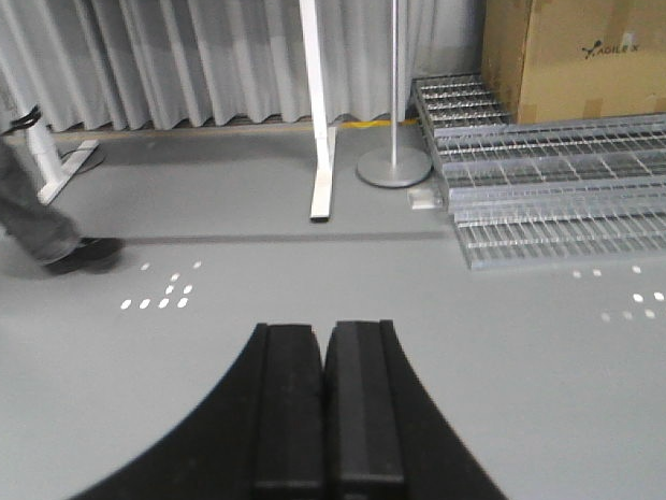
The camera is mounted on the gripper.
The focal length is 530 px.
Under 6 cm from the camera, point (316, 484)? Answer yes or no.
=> No.
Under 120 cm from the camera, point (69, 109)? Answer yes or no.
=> No.
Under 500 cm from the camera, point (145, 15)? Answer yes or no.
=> Yes.
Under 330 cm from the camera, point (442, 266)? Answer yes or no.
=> Yes.
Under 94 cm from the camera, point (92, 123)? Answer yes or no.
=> No.
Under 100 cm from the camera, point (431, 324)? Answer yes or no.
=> No.
